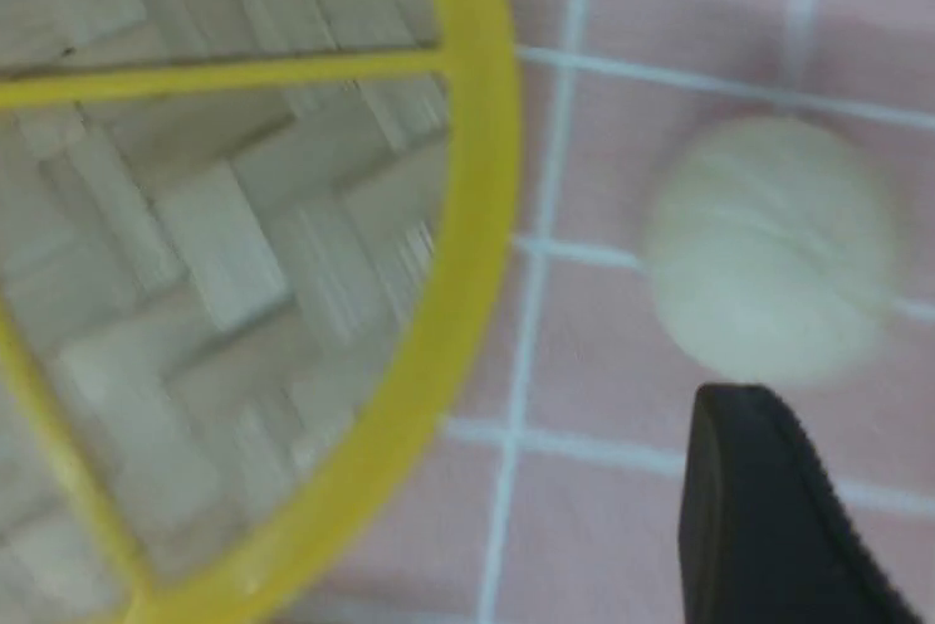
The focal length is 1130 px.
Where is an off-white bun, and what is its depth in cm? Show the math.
Location: (777, 219)
Opposite edges: (647, 233), (899, 269)
Span in the image = √((899 − 647)² + (269 − 233)²) = 255 px
True span ≈ 4.5 cm
Distance from the camera = focal length × true span ÷ span in the image = 1130 × 4.5 ÷ 255 = 19.9 cm
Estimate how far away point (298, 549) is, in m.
0.206
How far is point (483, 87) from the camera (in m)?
0.214
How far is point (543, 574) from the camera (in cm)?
22.4
